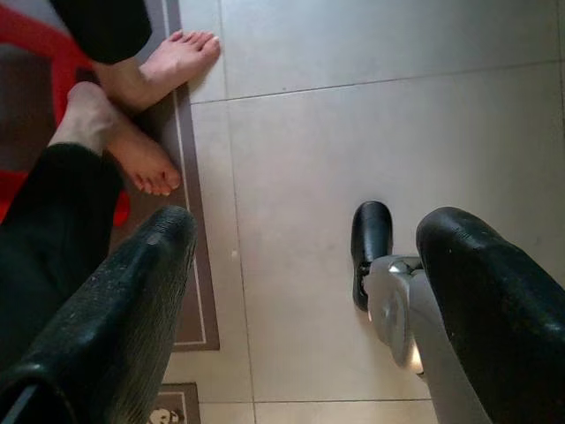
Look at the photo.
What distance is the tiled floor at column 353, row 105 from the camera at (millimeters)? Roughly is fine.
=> 624
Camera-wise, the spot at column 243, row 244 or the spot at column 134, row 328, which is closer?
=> spot at column 134, row 328
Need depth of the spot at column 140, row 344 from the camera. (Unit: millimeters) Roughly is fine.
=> 64
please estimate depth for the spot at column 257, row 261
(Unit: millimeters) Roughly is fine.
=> 666
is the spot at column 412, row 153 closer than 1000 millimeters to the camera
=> yes
